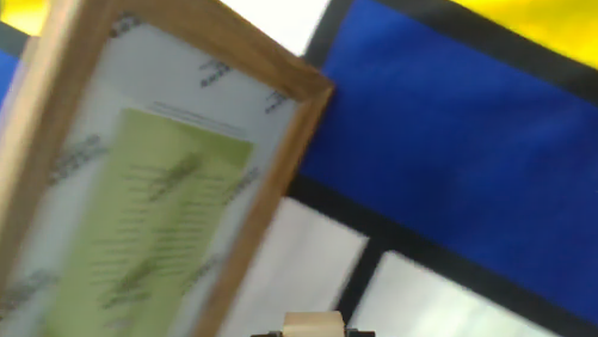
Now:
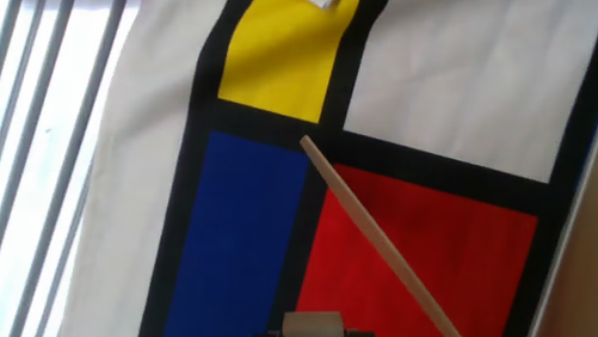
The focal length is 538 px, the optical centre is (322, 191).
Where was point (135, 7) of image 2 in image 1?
out of view
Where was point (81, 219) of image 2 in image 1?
out of view
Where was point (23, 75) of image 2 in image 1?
out of view
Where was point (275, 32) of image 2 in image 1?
out of view
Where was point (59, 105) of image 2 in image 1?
out of view
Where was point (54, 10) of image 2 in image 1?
out of view
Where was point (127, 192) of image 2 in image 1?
out of view
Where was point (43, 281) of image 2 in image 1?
out of view
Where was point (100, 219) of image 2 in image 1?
out of view
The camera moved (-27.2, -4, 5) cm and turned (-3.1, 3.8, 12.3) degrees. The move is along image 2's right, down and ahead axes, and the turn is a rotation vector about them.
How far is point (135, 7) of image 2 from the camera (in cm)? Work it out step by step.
Same point in image 1: out of view, so can't triangulate
Depth by eye ≈ 42.5 cm
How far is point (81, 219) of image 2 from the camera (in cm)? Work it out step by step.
Same point in image 1: out of view, so can't triangulate
Depth by eye ≈ 44.9 cm
